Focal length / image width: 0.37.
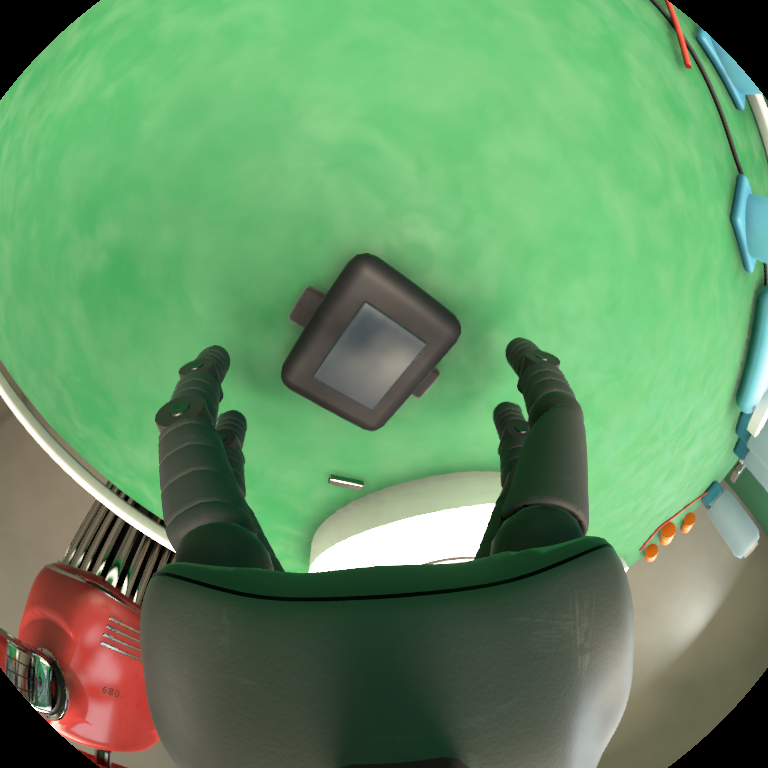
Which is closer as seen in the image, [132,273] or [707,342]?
[132,273]

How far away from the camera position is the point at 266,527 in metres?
0.248

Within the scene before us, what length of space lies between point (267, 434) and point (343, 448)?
0.182ft

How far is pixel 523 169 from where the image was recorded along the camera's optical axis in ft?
0.378

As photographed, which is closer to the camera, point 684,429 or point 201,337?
point 201,337

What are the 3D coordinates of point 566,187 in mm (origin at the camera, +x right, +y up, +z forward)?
(109, 117, 119)

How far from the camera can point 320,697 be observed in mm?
15

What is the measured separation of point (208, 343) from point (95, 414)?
171 millimetres

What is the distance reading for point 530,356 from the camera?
106 millimetres

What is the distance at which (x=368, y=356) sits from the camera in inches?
5.49

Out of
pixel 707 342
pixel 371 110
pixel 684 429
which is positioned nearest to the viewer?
pixel 371 110

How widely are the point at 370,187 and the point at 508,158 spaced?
7.9 centimetres

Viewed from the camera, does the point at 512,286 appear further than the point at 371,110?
Yes

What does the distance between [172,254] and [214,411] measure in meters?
0.115

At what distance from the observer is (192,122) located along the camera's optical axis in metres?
0.086

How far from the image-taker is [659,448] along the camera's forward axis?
25.6 cm

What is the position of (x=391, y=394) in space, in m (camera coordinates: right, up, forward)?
(0.004, -0.006, 0.154)

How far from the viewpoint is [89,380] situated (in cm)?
15.4

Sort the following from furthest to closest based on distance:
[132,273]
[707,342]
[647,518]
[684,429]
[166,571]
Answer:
[647,518]
[684,429]
[707,342]
[132,273]
[166,571]

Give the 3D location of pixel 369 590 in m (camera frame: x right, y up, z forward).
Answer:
(-0.002, -0.025, 0.029)

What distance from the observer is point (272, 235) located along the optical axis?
128mm

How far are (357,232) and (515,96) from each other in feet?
0.422

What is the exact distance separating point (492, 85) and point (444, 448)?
244 mm
